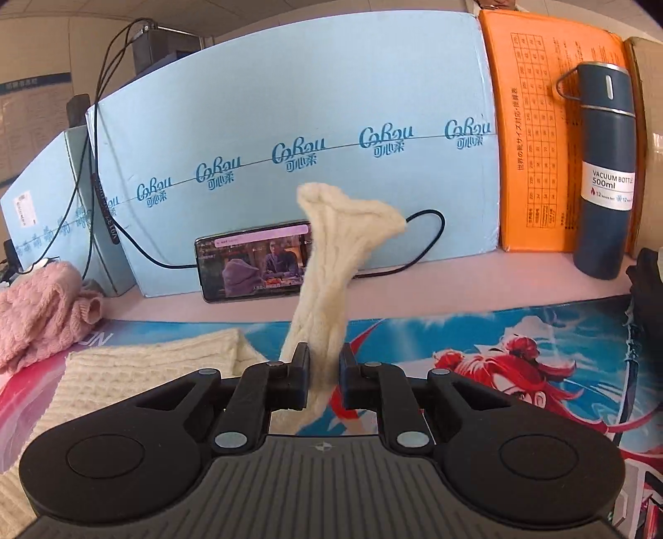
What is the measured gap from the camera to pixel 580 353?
0.164 m

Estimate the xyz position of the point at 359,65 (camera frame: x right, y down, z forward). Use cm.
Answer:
(3.7, -20.4, 24.7)

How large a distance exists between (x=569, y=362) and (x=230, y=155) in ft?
1.168

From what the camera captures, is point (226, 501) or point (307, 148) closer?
point (226, 501)

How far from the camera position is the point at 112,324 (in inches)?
13.36

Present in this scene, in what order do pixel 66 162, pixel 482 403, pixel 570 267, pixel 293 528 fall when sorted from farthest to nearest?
pixel 66 162, pixel 570 267, pixel 482 403, pixel 293 528

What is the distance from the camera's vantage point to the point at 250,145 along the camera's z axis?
0.290 m

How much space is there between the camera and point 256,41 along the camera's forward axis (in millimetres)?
238

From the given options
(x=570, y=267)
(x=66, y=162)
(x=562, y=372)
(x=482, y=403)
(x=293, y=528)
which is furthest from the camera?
(x=66, y=162)

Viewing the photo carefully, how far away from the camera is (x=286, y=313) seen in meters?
0.299

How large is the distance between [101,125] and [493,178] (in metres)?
0.466

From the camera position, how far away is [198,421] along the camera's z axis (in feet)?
0.215

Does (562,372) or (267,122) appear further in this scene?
(267,122)

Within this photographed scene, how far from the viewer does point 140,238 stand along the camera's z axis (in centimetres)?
34.6

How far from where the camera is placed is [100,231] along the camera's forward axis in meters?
0.380

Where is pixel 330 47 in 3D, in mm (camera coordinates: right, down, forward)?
(9, -221, 240)

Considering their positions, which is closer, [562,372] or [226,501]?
[226,501]

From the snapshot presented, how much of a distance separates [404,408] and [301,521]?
0.041 m

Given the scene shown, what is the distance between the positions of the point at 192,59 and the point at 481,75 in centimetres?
30.1

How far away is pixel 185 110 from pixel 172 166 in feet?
0.213

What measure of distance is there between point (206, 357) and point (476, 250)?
0.305 meters

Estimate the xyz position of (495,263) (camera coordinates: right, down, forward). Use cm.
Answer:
(19.6, -1.4, 30.8)

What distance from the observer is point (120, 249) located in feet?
1.374
